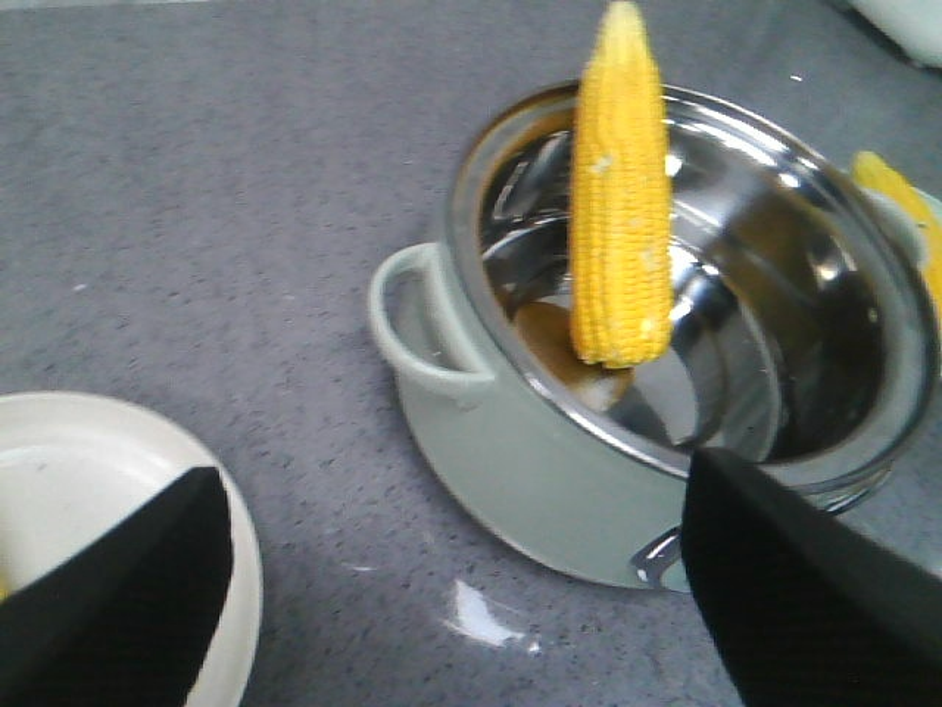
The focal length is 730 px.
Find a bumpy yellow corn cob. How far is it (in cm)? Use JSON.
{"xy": [620, 227], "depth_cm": 35.3}
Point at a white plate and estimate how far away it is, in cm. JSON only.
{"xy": [83, 457], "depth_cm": 34.5}
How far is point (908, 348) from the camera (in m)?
0.34
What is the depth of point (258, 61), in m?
0.55
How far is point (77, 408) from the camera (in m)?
0.35
